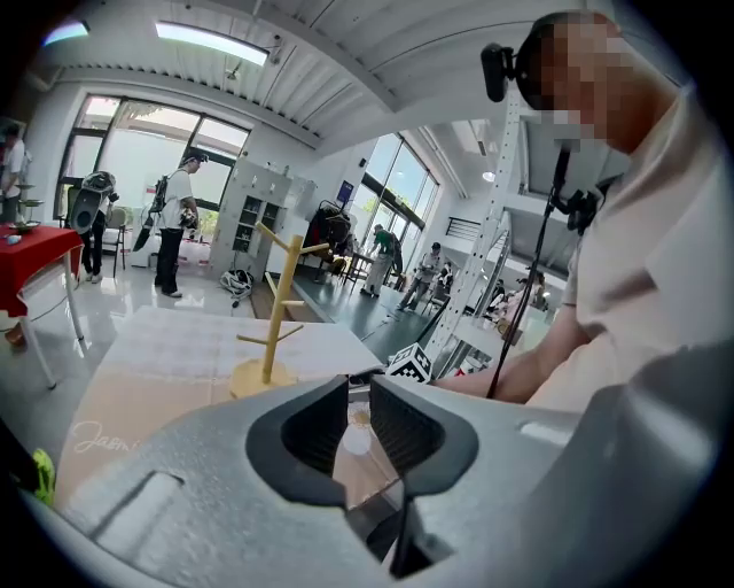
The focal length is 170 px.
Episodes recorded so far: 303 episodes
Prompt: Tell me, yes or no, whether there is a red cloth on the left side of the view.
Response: Yes, a red cloth covers a table on the left.

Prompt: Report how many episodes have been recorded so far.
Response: 303 episodes have been recorded so far.

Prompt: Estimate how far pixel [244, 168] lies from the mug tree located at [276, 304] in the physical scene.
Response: They're about 2.88 m apart.

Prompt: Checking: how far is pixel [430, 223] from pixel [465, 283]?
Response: Around 5.68 m.

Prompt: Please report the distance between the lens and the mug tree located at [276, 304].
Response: Its depth is about 0.30 m.

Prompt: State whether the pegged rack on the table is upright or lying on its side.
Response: Upright

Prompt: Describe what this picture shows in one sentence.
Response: A gripper's dark jaws point toward a table with a yellowish wooden rack on it, with a person close by on the right and several other people in a bright, high-ceilinged room.

